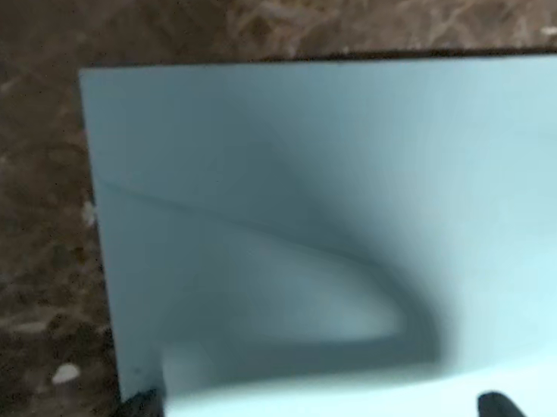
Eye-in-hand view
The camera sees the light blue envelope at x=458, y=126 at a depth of 0.087 meters.
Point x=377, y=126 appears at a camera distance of 0.085 meters.
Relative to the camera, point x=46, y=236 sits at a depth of 0.088 meters.
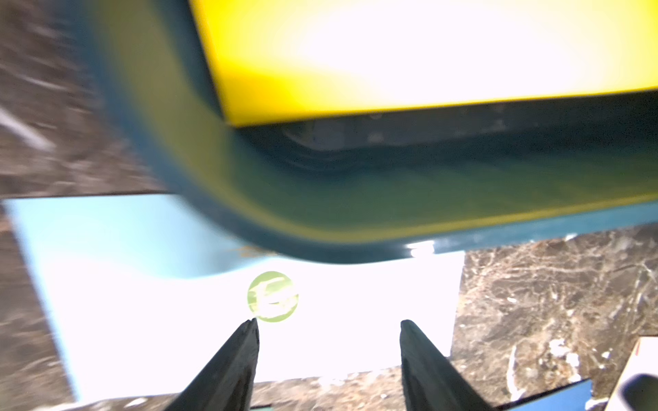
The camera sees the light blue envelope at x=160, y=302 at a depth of 0.120 meters.
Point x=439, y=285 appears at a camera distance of 0.138 meters.
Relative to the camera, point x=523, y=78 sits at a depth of 0.080 meters.
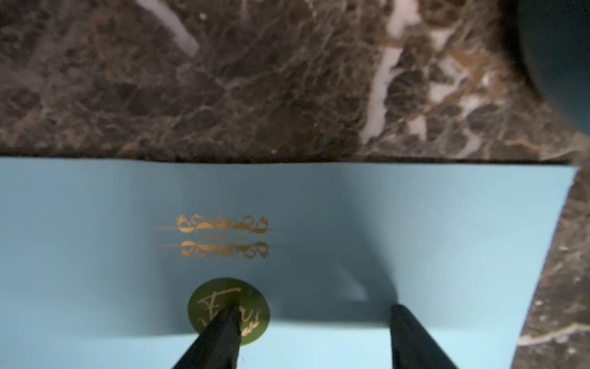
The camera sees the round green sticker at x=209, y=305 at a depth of 0.096 meters.
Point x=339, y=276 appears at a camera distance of 0.090 meters.
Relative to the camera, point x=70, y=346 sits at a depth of 0.105 meters.
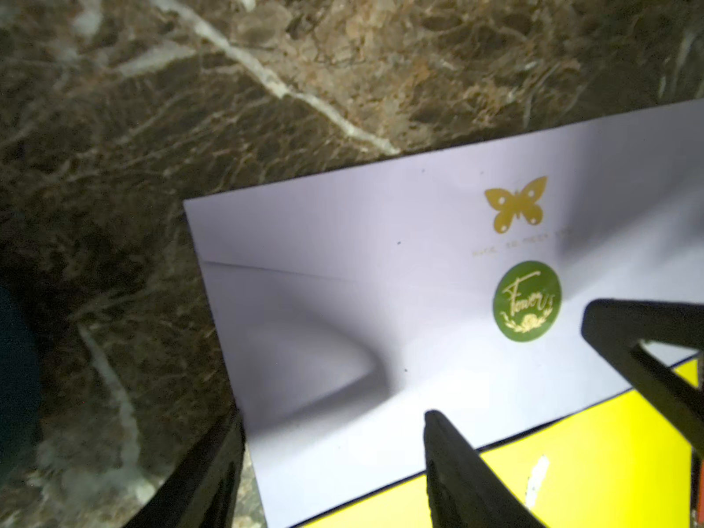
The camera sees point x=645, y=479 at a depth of 0.163 meters.
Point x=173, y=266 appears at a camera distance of 0.081 meters.
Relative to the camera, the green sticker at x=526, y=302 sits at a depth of 0.124 meters.
